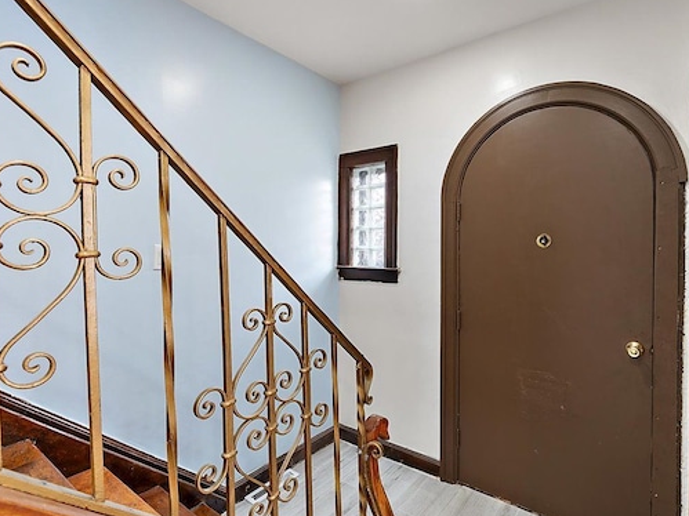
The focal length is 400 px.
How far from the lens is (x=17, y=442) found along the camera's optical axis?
4.59 feet

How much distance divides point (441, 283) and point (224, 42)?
180 cm

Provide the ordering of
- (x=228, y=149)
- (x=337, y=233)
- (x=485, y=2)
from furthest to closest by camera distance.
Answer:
1. (x=337, y=233)
2. (x=228, y=149)
3. (x=485, y=2)

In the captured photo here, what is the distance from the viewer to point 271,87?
239 cm

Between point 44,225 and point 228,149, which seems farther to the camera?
point 228,149

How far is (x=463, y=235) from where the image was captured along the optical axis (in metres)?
2.21

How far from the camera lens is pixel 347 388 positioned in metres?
2.87

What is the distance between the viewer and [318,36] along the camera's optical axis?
2214mm

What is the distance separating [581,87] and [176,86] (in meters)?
1.95

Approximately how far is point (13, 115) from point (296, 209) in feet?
4.63

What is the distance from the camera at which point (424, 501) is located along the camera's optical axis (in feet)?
7.04

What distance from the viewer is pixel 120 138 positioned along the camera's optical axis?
1760 mm

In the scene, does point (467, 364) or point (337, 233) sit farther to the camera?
point (337, 233)

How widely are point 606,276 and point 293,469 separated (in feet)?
6.75

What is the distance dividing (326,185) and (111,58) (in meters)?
1.40

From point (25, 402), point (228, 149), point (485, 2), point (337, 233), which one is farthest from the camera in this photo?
point (337, 233)

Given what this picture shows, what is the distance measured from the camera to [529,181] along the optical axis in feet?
6.47

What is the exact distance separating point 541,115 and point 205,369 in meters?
2.15

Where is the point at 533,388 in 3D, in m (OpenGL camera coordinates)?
(0.98, -0.67, -1.99)

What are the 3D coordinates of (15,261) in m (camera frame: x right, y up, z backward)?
(-1.23, -0.01, -1.55)

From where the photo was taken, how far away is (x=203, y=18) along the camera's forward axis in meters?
2.05

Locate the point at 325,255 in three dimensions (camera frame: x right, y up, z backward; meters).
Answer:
(-0.13, 0.02, -2.77)

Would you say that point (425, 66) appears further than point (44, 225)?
Yes
